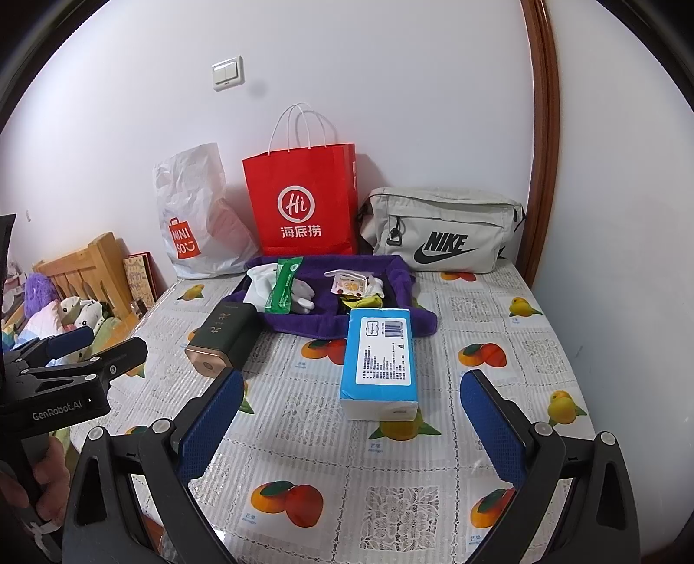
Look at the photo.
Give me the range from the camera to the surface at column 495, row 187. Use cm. 59.4
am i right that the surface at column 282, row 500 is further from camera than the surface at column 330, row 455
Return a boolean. false
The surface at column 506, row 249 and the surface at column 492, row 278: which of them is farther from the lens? surface at column 506, row 249
